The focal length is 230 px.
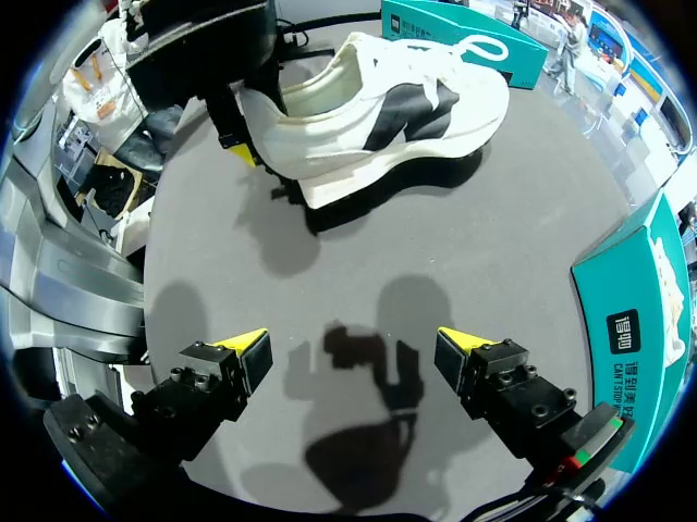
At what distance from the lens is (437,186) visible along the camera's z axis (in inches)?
10.43

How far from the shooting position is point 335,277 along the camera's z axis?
237mm

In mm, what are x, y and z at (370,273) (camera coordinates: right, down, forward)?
(18, 24, 236)

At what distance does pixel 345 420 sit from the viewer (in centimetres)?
18.4

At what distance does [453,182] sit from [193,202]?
382mm

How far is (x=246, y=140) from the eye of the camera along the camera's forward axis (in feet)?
0.533

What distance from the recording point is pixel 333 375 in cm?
20.3

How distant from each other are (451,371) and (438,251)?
0.551 feet

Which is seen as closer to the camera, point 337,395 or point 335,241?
point 337,395

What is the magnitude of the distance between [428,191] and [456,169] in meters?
0.060

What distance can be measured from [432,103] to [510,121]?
280 mm

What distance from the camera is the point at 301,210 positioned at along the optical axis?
0.270m

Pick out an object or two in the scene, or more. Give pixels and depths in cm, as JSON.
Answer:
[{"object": "white shoe", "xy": [339, 109], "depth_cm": 14.8}]

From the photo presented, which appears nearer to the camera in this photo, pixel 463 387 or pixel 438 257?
pixel 463 387

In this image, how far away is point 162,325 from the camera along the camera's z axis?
0.231m

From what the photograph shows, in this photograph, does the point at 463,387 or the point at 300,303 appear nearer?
the point at 463,387

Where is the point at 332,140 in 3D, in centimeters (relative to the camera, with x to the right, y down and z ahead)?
(-1.6, -8.3, 16.1)

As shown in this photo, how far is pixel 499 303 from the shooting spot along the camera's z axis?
20.9 cm
